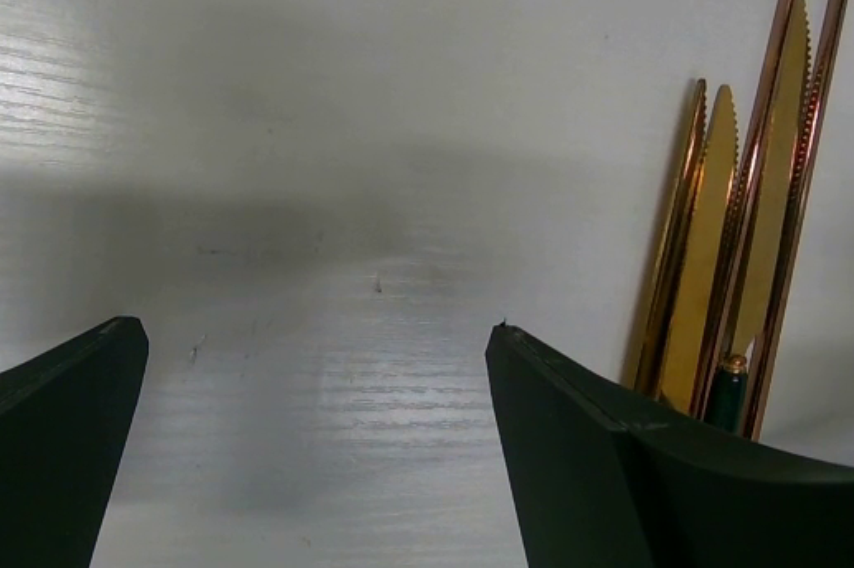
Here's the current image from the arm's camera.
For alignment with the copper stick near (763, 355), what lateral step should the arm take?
From here, 0.151 metres right.
